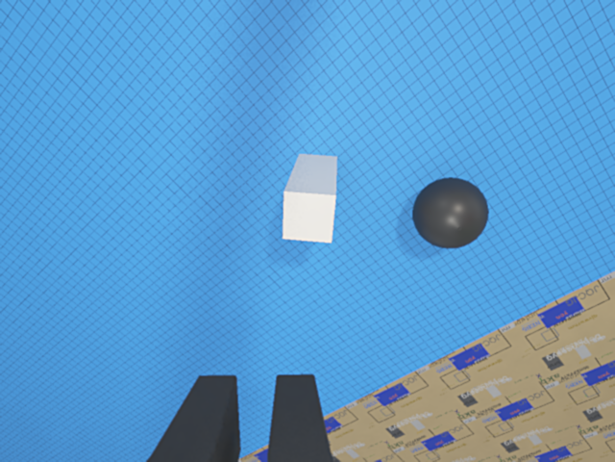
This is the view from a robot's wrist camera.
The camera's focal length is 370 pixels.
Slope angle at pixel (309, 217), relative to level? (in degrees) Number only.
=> 0
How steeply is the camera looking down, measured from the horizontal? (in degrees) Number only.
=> 64
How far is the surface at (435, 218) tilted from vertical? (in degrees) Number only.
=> 53
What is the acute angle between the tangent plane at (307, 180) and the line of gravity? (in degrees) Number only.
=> 0
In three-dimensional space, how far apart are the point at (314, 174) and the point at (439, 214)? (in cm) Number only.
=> 11.3
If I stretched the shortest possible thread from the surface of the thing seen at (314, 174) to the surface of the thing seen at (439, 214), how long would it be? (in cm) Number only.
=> 7.5
